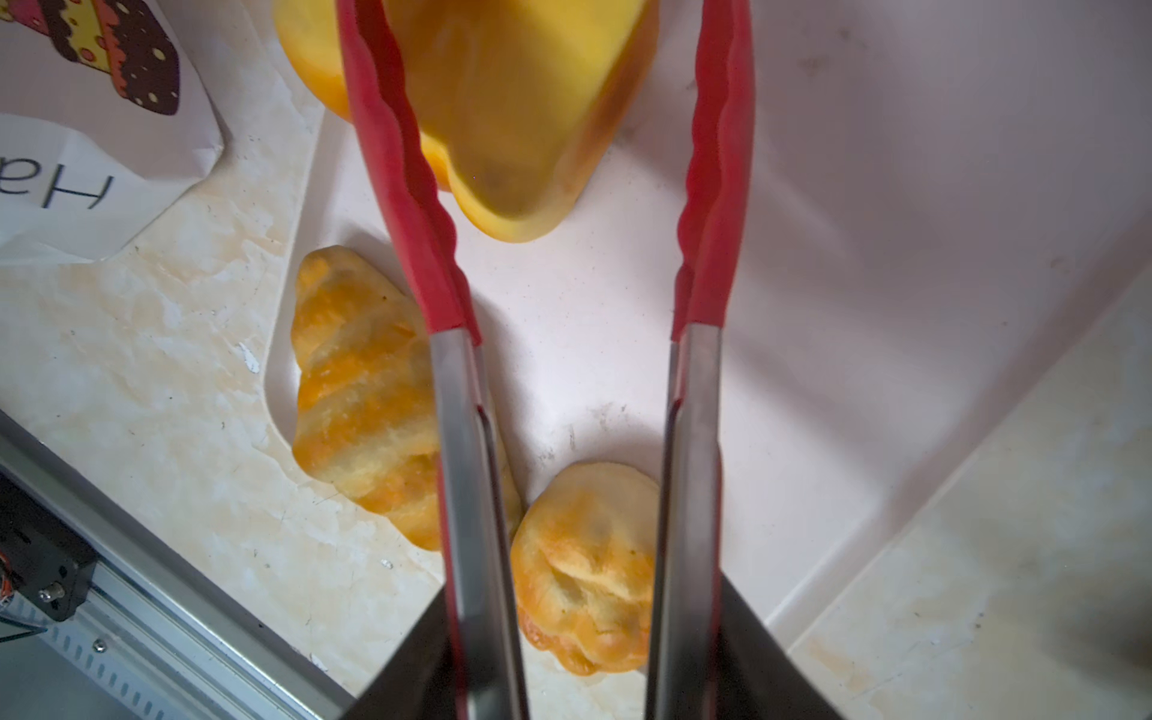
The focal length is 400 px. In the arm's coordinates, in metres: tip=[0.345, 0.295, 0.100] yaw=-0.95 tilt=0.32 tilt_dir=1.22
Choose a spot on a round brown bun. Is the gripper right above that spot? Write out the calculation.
Round brown bun: pixel (585, 536)
Where the gripper would land: (618, 436)
Offset right in the picture ≈ -0.007 m
Offset up in the picture ≈ -0.021 m
Picture right, in the arm's axes = (cos(yaw), sin(yaw)) = (cos(-0.95), sin(-0.95)) = (0.582, -0.813)
Picture up, in the arm's axes = (-sin(yaw), cos(yaw)) = (0.813, 0.582)
Move = offset right × picture right + offset up × picture up = -0.007 × (0.582, -0.813) + (-0.021) × (0.813, 0.582) = (-0.021, -0.007) m
Target = tip + move = (0.345, 0.295) + (-0.021, -0.007) = (0.324, 0.288) m
Length of the move = √((-0.021)² + (-0.007)²) = 0.022 m
Lined up (within 0.02 m)? 0.022 ≥ 0.02, so no
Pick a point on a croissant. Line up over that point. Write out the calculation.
Croissant: pixel (366, 443)
Where the gripper would land: (618, 436)
Offset right in the picture ≈ -0.087 m
Offset up in the picture ≈ 0.009 m
Picture right, in the arm's axes = (cos(yaw), sin(yaw)) = (cos(-0.95), sin(-0.95)) = (0.582, -0.813)
Picture up, in the arm's axes = (-sin(yaw), cos(yaw)) = (0.813, 0.582)
Move = offset right × picture right + offset up × picture up = -0.087 × (0.582, -0.813) + 0.009 × (0.813, 0.582) = (-0.043, 0.076) m
Target = tip + move = (0.345, 0.295) + (-0.043, 0.076) = (0.302, 0.371) m
Length of the move = √((-0.043)² + 0.076²) = 0.087 m
Lined up to begin with (within 0.02 m)? 0.087 ≥ 0.02, so no
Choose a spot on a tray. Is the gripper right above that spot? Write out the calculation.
Tray: pixel (950, 206)
Where the gripper would land: (618, 436)
Offset right in the picture ≈ 0.111 m
Offset up in the picture ≈ 0.088 m
Picture right, in the arm's axes = (cos(yaw), sin(yaw)) = (cos(-0.95), sin(-0.95)) = (0.582, -0.813)
Picture up, in the arm's axes = (-sin(yaw), cos(yaw)) = (0.813, 0.582)
Move = offset right × picture right + offset up × picture up = 0.111 × (0.582, -0.813) + 0.088 × (0.813, 0.582) = (0.136, -0.039) m
Target = tip + move = (0.345, 0.295) + (0.136, -0.039) = (0.481, 0.256) m
Length of the move = √(0.136² + (-0.039)²) = 0.141 m
Lined up (within 0.02 m)? 0.141 ≥ 0.02, so no
